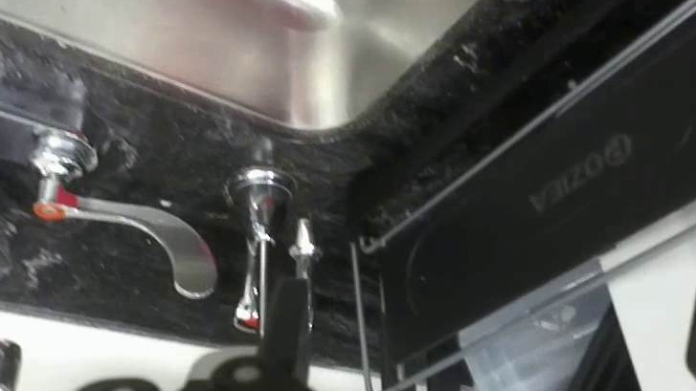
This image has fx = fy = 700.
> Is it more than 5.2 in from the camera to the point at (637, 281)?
yes
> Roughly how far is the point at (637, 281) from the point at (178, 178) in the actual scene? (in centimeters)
35.1 cm
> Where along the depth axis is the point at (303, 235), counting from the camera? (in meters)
0.557 m
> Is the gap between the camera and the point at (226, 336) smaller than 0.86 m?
yes
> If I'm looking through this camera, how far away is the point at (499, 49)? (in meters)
0.405 m
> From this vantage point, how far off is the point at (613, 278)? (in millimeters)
316 mm
